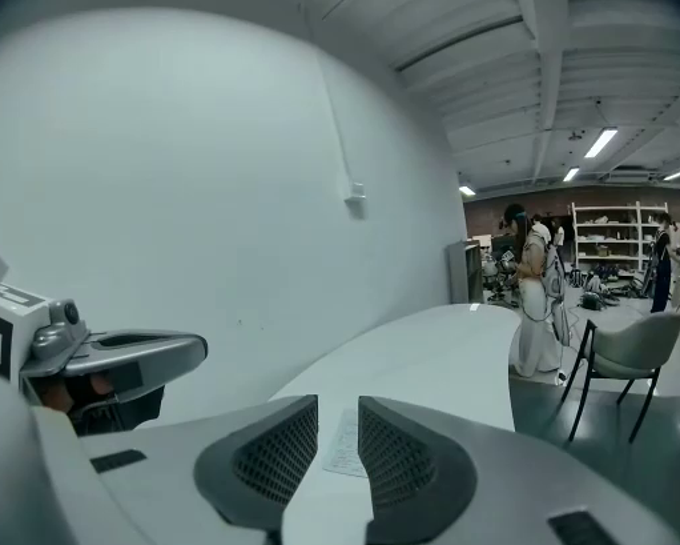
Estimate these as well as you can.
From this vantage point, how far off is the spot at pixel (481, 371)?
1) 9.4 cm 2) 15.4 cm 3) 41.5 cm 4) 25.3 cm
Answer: 3) 41.5 cm
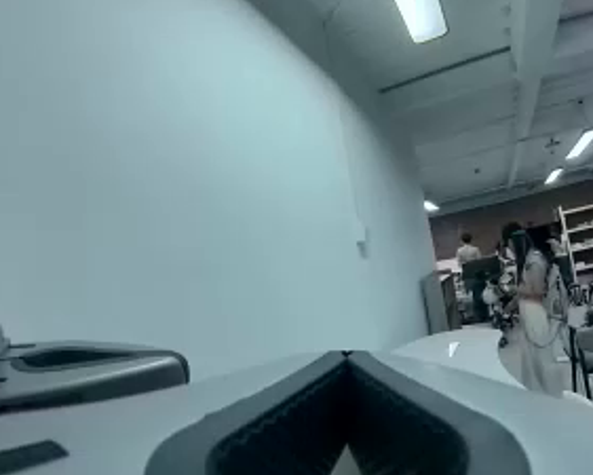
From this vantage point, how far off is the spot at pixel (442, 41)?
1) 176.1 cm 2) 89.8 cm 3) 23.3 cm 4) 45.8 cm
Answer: 1) 176.1 cm
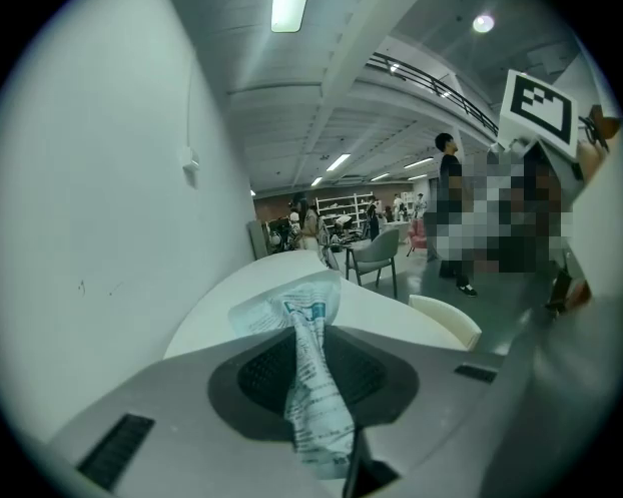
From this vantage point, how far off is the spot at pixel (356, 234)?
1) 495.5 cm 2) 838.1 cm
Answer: 1) 495.5 cm
